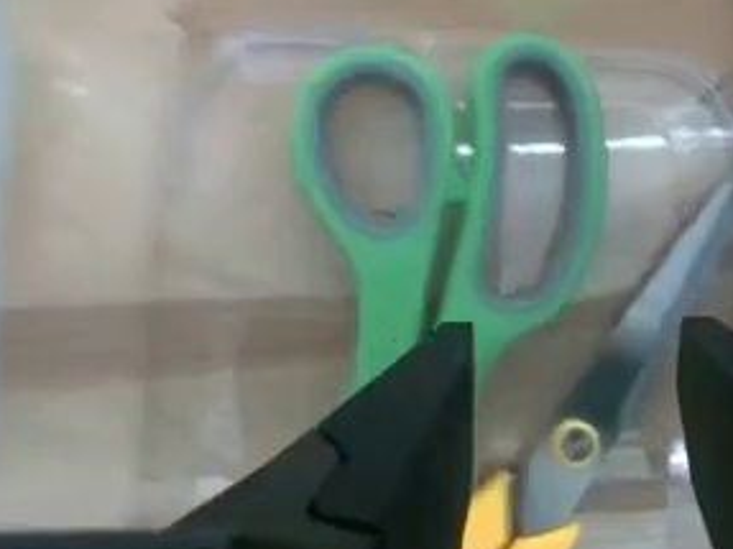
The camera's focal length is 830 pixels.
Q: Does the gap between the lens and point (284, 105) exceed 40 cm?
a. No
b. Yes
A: a
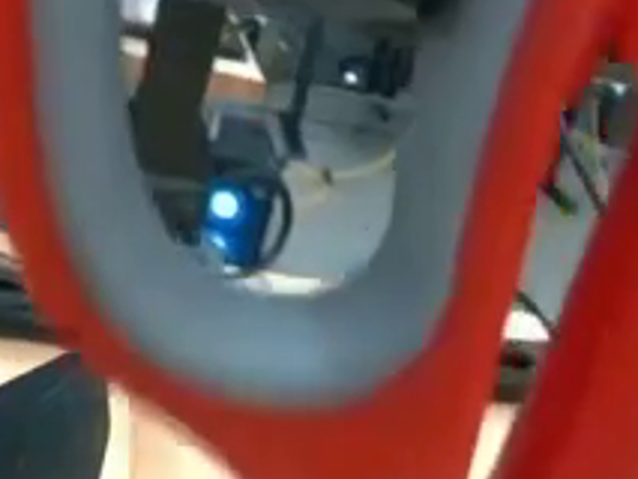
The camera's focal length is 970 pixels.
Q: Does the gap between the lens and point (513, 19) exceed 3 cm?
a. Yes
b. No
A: a
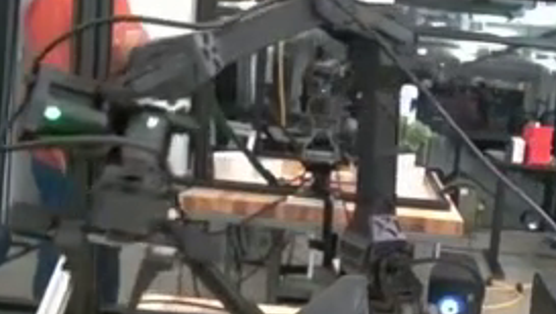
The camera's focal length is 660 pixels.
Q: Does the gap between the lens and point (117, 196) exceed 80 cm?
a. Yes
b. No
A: b
